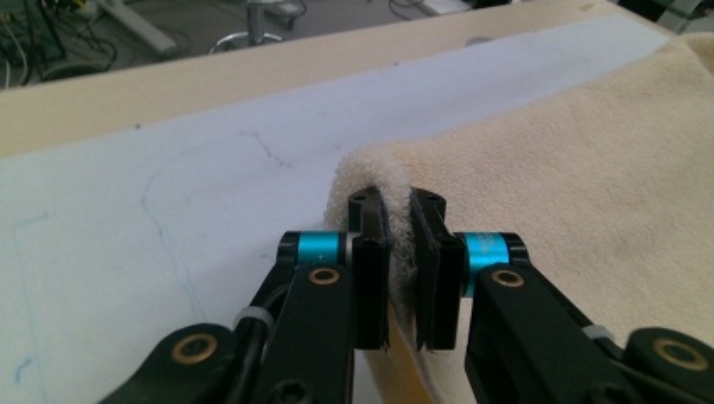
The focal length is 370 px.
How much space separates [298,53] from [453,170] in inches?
8.97

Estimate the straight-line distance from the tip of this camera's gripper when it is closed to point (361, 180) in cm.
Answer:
2.0

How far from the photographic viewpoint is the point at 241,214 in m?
0.188

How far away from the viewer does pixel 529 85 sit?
1.052 ft

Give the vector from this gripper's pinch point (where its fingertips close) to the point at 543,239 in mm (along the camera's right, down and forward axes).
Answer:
(65, 8, 32)

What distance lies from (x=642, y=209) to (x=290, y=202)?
0.172 metres

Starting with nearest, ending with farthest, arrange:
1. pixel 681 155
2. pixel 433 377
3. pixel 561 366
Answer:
pixel 561 366 < pixel 433 377 < pixel 681 155

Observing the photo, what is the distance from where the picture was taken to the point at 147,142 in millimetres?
210

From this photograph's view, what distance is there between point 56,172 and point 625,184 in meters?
0.285

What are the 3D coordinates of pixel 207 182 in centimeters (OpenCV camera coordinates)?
(-8.1, -1.1, 19.8)

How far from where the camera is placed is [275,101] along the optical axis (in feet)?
0.823

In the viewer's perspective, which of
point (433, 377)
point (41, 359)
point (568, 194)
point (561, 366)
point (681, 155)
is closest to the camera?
point (561, 366)

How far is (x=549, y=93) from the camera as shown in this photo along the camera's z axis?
31.7 centimetres

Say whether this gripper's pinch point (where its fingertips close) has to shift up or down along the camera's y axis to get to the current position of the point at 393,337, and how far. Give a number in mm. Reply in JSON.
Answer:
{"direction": "down", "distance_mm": 26}

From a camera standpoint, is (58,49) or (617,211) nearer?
(617,211)

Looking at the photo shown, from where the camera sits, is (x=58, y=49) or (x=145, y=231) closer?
(x=145, y=231)

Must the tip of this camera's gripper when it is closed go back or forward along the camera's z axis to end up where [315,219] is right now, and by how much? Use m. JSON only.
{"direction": "forward", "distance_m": 0.080}

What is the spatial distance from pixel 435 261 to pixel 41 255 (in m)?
0.175

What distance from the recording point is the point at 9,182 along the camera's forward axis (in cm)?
17.9

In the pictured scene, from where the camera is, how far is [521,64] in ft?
1.126

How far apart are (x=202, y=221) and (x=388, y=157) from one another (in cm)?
10.4

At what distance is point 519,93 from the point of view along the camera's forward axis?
1.015 ft

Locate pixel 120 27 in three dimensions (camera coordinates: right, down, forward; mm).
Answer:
(-905, -666, 1384)

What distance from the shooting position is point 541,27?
0.423 metres

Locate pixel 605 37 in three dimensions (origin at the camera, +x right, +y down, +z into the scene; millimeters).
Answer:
(289, -192, 422)
